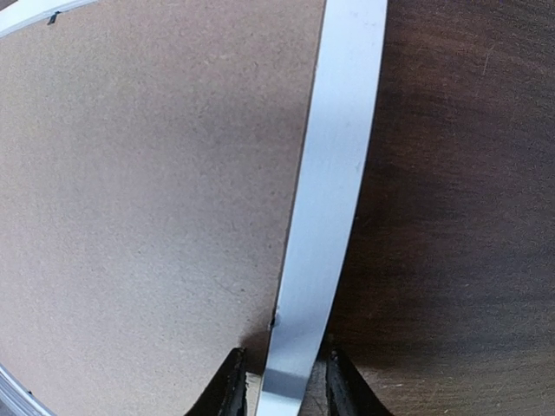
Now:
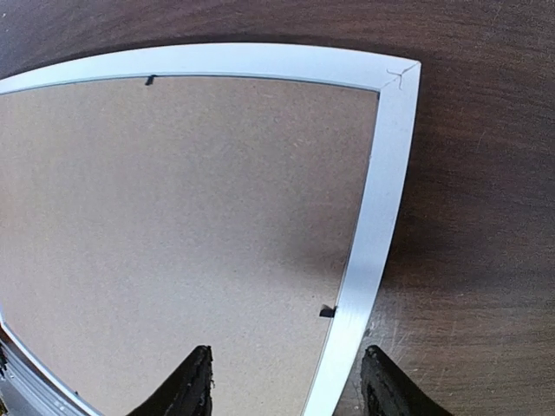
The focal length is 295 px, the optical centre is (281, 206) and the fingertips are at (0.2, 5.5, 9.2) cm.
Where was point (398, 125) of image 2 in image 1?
[360, 16]
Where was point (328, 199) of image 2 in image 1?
[254, 139]
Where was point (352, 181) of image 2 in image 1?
[290, 109]
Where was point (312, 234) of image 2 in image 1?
[234, 194]
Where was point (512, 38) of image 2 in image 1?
out of view
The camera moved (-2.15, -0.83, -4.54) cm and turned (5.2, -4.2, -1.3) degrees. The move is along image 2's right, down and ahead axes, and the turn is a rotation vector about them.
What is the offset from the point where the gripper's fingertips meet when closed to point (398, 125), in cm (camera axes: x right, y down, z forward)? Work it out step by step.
Match in image 1: (360, 16)
Lens distortion: too large to triangulate
Depth by eye ≈ 10.7 cm
Right of the camera ≈ 4.6 cm
Down from the camera ≈ -3.2 cm
Offset = (right, down, depth) − fingertips = (4.6, -3.2, 10.7) − (0.2, 5.5, 9.2) = (4.4, -8.7, 1.5) cm
Between the fingers? no
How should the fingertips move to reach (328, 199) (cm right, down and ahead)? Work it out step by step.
Match in image 1: (254, 139)
Lens distortion: small
Corrected for the turn = (254, 139) rotated by (-5.2, 4.2, 1.3) degrees = (277, 167)
Disparity in x = 277 − 328 = -51 px
Pixels from centre = 277 − 281 = -4 px
Depth = (focal length × move right − pixels from centre × move ahead) / disparity = (295 × (-2.15) − (-4) × (-4.54)) / (-51) = (-634.25 − 18.16) / (-51) = -652.41 / (-51) = 12.8 cm
Right of the camera = (x − centre x) × depth / focal length = (328 − 281) × 12.8 / 295 = 2.0 cm
Down from the camera = (y − centre y) × depth / focal length = (199 − 206) × 12.8 / 295 = -0.3 cm
Offset = (right, down, depth) − fingertips = (2.0, -0.3, 12.8) − (0.2, 5.5, 9.2) = (1.8, -5.8, 3.6) cm
Between the fingers? no
